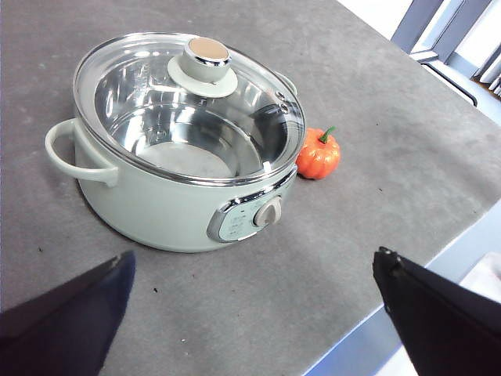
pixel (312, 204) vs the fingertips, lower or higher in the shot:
higher
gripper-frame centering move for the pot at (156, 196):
left 8.9 centimeters, then down 4.7 centimeters
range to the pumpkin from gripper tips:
40.6 centimeters
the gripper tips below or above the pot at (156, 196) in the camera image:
below
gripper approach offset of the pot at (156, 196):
18.3 centimeters
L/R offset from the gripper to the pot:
left 8.9 centimeters
